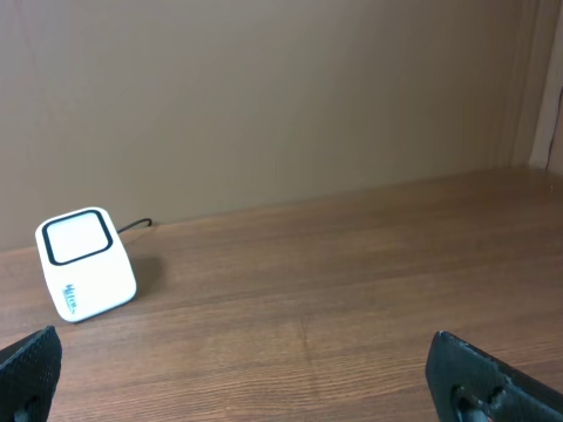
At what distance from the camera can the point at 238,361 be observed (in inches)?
13.54

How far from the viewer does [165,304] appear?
0.43 m

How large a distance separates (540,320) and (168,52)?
0.54 meters

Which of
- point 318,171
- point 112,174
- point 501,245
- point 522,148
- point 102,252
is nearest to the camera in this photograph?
point 102,252

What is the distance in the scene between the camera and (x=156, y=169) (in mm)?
594

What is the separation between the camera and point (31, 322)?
0.41 meters

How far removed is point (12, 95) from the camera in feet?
1.66

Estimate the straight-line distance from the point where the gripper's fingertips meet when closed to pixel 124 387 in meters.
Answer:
0.29

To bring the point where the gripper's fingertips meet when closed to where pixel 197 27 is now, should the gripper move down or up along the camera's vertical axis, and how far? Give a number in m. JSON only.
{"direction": "up", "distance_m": 0.293}

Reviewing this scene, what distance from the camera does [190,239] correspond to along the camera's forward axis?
569mm

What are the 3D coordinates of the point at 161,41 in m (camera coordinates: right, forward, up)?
(-0.170, 0.521, 0.240)

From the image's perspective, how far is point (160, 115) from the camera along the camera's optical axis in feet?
1.84

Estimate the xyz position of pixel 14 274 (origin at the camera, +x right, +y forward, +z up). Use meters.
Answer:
(-0.391, 0.519, -0.094)

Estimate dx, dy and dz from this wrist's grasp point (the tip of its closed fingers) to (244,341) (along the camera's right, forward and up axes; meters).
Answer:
(-0.027, 0.272, -0.092)

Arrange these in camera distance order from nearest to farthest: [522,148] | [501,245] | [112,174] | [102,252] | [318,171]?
[102,252] → [501,245] → [112,174] → [318,171] → [522,148]

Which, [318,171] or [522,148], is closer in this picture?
[318,171]

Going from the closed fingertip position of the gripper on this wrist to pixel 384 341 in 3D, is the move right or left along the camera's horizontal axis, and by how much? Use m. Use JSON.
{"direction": "right", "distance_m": 0.102}

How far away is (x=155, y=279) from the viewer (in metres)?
0.48

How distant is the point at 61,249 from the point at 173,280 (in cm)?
13.7

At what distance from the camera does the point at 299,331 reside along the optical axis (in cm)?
37.4

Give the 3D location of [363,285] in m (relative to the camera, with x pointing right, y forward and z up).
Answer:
(0.089, 0.433, -0.083)

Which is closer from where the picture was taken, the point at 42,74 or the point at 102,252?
the point at 102,252

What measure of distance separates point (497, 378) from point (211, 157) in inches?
22.16

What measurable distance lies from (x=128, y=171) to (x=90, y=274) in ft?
0.74

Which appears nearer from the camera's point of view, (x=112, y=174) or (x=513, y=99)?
(x=112, y=174)

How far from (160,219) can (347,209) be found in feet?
1.02

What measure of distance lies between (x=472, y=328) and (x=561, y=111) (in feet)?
1.58
